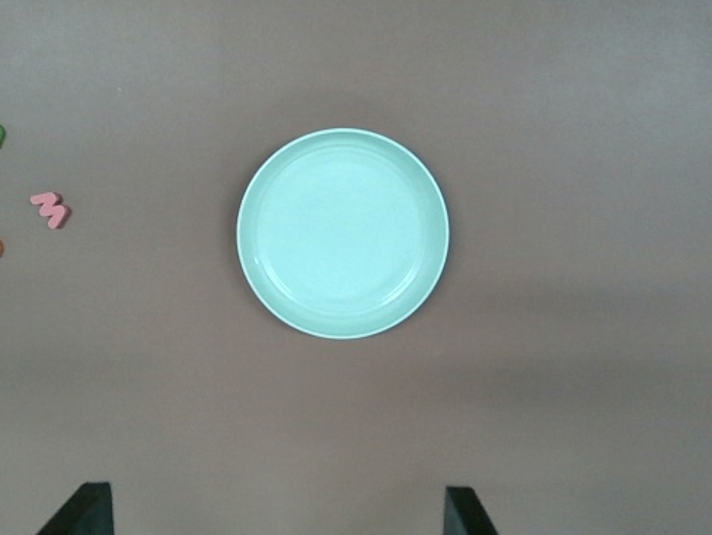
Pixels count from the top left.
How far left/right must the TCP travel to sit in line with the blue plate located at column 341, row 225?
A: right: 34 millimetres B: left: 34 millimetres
A
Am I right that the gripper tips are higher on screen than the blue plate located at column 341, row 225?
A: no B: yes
A
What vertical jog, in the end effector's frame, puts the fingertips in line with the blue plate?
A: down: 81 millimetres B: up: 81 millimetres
B
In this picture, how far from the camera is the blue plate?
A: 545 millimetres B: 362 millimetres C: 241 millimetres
A
